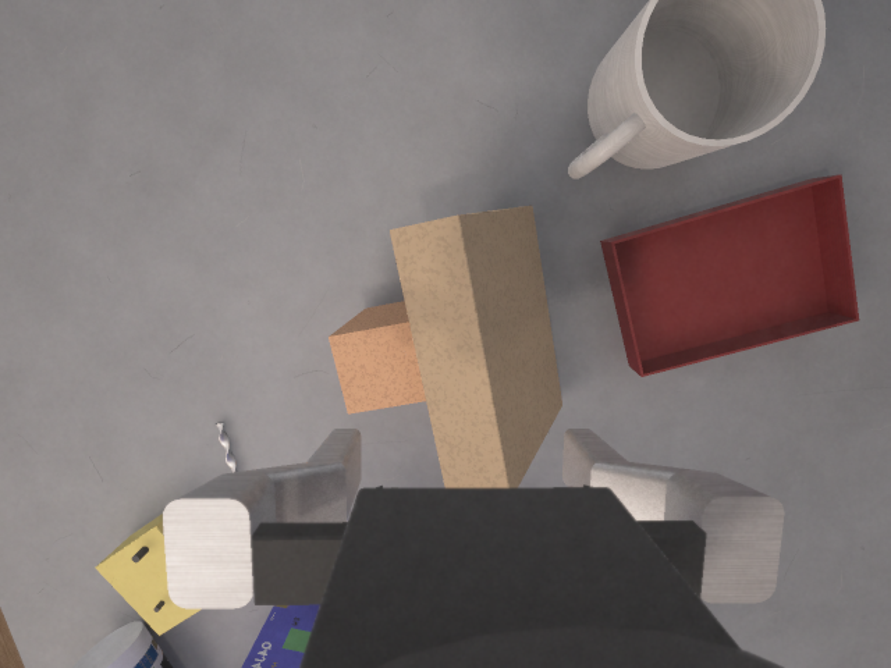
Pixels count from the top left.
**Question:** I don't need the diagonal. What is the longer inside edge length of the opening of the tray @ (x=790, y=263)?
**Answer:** 13.7 cm

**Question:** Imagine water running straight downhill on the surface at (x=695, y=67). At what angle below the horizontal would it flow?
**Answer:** 0°

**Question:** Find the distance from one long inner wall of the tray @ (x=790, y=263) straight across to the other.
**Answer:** 9.1 cm

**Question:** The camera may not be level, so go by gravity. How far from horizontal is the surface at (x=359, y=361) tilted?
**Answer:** 0°

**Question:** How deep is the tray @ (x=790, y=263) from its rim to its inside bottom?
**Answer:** 2.4 cm

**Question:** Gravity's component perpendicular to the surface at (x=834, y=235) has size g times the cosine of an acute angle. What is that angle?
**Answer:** 90°

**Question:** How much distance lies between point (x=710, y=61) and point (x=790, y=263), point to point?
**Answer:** 14.4 cm

